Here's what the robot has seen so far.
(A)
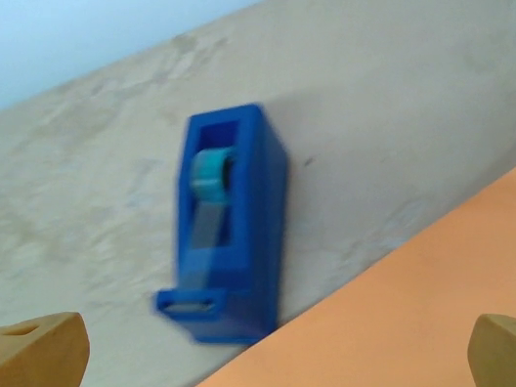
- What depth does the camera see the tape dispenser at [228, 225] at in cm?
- Roughly 24.0 centimetres.
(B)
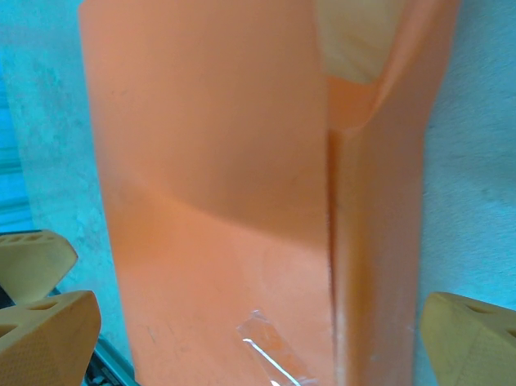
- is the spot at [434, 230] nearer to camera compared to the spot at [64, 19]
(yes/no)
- Yes.
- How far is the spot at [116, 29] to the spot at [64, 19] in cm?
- Roughly 25.6 centimetres.
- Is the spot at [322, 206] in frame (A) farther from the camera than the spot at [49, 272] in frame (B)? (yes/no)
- Yes.
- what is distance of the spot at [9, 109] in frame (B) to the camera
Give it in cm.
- Roughly 52.5 centimetres.
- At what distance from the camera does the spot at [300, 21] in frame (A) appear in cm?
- Roughly 40.2 centimetres.
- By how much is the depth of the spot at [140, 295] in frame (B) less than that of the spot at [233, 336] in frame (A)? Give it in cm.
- 6.5 centimetres.
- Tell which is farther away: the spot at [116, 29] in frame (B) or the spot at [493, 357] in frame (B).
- The spot at [116, 29] in frame (B).
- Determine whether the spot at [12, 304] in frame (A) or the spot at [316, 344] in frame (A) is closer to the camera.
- The spot at [316, 344] in frame (A).
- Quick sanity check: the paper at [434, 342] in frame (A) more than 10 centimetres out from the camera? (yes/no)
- Yes.
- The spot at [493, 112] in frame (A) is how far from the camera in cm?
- Roughly 27.0 centimetres.
